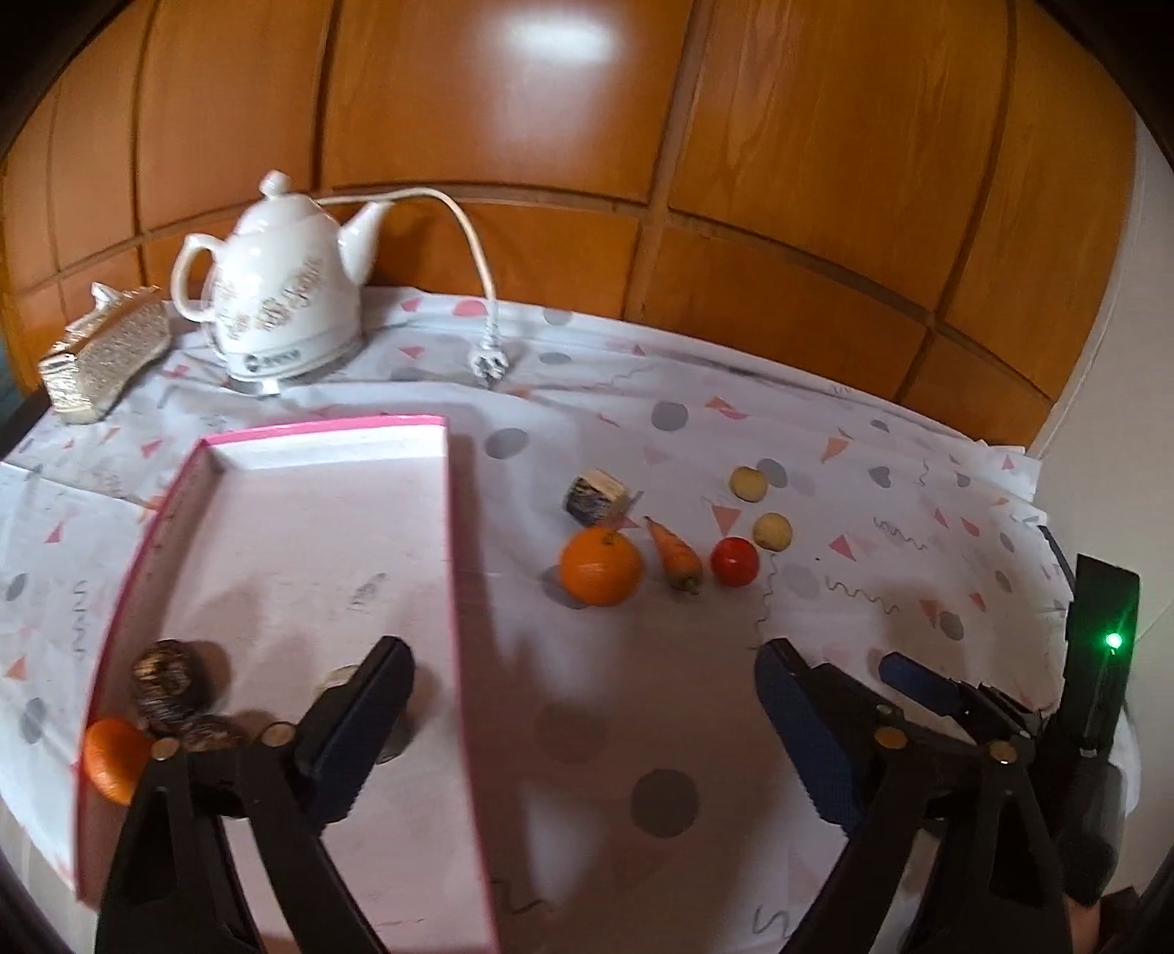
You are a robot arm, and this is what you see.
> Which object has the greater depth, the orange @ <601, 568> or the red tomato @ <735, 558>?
the red tomato
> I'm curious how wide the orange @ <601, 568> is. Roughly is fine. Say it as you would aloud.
four centimetres
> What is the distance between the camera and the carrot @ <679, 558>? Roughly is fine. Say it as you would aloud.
twenty-five centimetres
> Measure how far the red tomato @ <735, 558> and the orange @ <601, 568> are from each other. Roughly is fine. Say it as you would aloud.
nine centimetres
